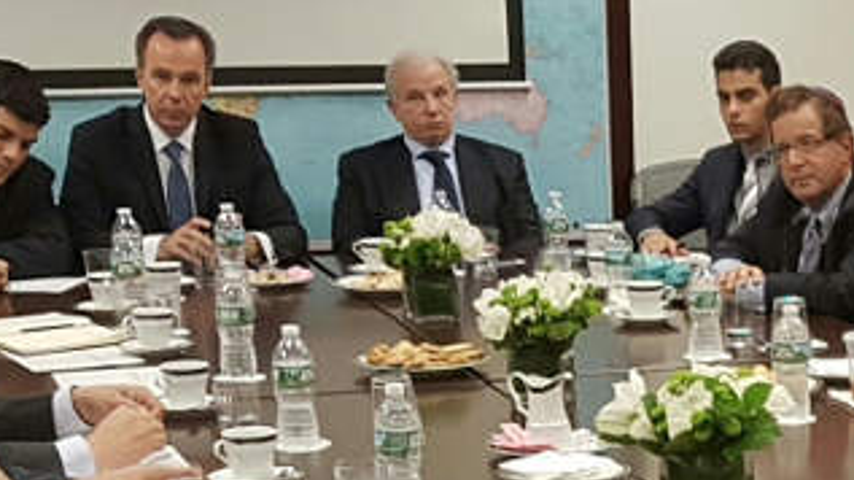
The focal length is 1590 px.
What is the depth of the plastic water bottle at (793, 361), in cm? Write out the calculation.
Edges: (788, 297), (792, 425)
Actual size ≈ 23.1 cm
Size in pixels = √((792 − 788)² + (425 − 297)²) = 128 px
Depth = focal length × actual size / size in pixels = 1590 × 23.1 / 128 = 286.9 cm
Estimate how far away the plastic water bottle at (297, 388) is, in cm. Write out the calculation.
Edges: (287, 323), (302, 453)
Actual size ≈ 23.0 cm
Size in pixels = √((302 − 287)² + (453 − 323)²) = 131 px
Depth = focal length × actual size / size in pixels = 1590 × 23.0 / 131 = 279.2 cm
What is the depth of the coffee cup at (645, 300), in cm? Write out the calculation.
Edges: (624, 300), (667, 300)
Actual size ≈ 10.4 cm
Size in pixels = 667 − 624 = 43 px
Depth = focal length × actual size / size in pixels = 1590 × 10.4 / 43 = 384.6 cm
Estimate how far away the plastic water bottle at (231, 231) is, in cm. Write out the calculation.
Edges: (228, 202), (230, 266)
Actual size ≈ 19.6 cm
Size in pixels = √((230 − 228)² + (266 − 202)²) = 64 px
Depth = focal length × actual size / size in pixels = 1590 × 19.6 / 64 = 486.9 cm
